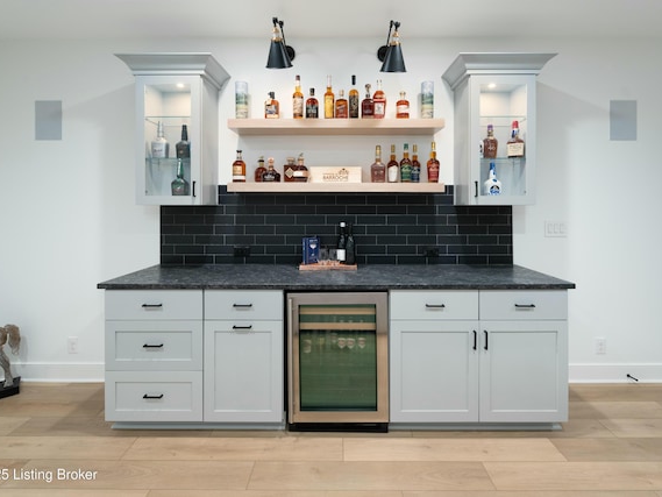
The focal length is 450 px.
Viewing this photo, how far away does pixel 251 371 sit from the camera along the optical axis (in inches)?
99.8

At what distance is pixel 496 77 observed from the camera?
9.50ft

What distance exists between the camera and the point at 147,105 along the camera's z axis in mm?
2950

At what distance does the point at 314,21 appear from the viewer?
302 cm

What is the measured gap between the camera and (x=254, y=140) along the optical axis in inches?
129

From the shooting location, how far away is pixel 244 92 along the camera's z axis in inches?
124

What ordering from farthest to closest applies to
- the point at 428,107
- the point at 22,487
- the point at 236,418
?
the point at 428,107, the point at 236,418, the point at 22,487

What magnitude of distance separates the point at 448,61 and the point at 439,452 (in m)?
2.59

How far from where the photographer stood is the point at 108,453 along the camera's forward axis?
236cm

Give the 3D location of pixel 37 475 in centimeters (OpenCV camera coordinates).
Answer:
(-139, 107, 216)

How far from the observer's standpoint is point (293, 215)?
10.8 feet

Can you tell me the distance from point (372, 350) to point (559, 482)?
42.0 inches

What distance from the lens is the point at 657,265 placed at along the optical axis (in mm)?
3296

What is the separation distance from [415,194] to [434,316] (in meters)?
1.07

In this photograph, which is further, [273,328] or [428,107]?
[428,107]

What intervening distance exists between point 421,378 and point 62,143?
3021 millimetres

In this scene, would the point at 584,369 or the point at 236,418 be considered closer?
the point at 236,418

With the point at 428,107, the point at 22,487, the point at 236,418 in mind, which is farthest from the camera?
the point at 428,107

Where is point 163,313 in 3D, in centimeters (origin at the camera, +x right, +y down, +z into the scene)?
(-94, 36, 255)

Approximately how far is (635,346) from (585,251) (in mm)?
790

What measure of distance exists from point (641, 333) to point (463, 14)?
261cm

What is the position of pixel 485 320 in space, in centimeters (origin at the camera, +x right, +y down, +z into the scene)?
(86, 40, 250)

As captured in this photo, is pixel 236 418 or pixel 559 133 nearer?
pixel 236 418
